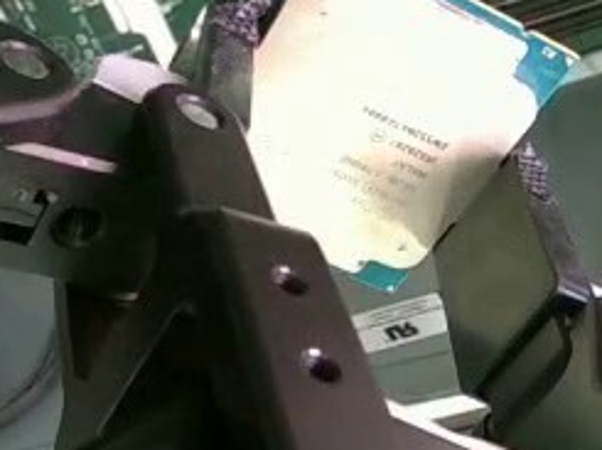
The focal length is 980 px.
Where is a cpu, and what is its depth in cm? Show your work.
Position in the image: (394, 134)
Opposite edges: (254, 50), (487, 177)
Size in the image = √((487 − 254)² + (177 − 50)²) = 265 px
Physical size ≈ 4.1 cm
Distance from the camera = focal length × physical size / size in the image = 980 × 4.1 / 265 = 15.2 cm
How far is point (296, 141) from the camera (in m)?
0.147
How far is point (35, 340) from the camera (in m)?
0.315
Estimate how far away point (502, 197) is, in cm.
14.5
